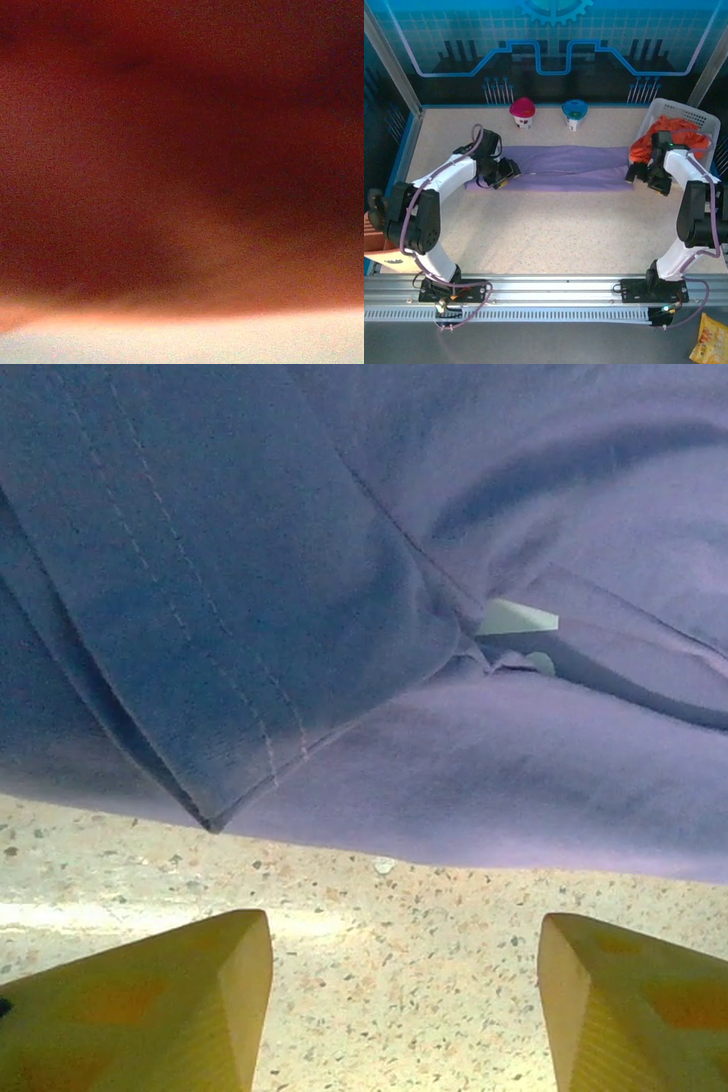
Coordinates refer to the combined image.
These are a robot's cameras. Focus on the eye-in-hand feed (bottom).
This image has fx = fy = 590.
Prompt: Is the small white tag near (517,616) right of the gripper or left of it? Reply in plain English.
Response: Confirmed: right.

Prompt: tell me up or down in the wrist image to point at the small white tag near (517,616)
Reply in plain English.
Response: The gripper should go up.

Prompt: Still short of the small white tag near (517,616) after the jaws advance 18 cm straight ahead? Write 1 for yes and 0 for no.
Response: 0

